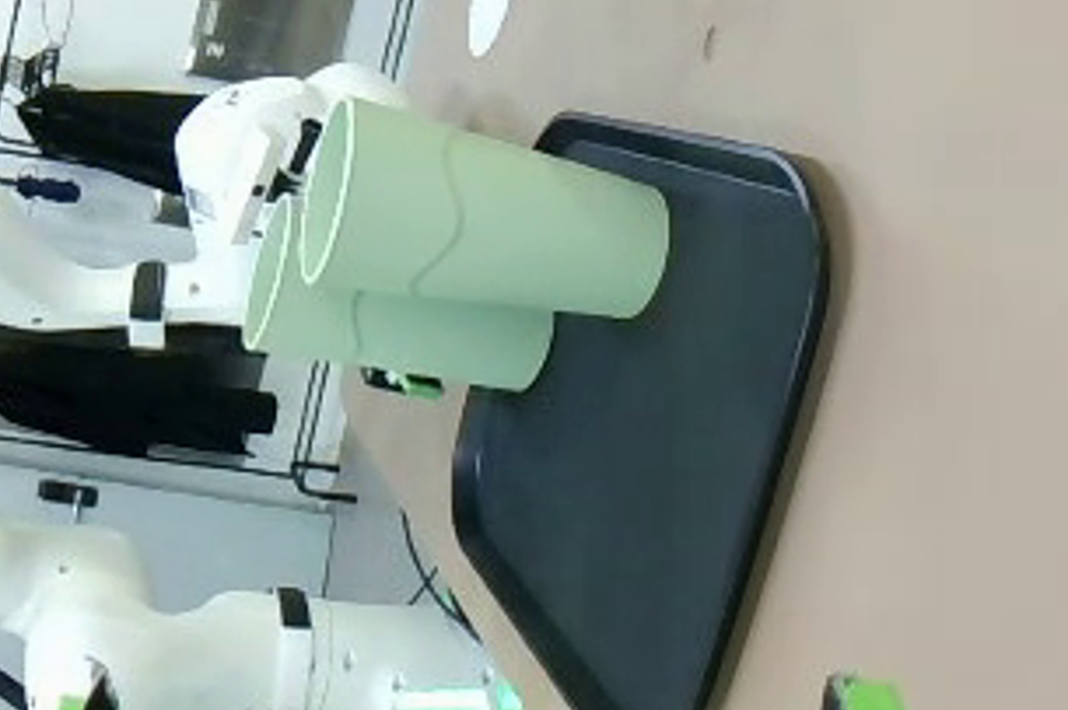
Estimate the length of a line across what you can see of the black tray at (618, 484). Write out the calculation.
Real span ≈ 26.6 cm
Edge pixels: (557, 686), (705, 139)
Span in pixels = √((705 − 557)² + (686 − 139)²) = 567 px
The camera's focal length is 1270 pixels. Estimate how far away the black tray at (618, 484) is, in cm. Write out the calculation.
Distance from the camera = focal length × real span ÷ span in pixels = 1270 × 26.6 ÷ 567 = 59.6 cm
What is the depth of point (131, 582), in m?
0.986
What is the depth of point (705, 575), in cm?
49.9
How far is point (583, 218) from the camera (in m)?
0.564
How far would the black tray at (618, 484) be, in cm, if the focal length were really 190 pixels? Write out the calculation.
Distance from the camera = focal length × real span ÷ span in pixels = 190 × 26.6 ÷ 567 = 8.9 cm
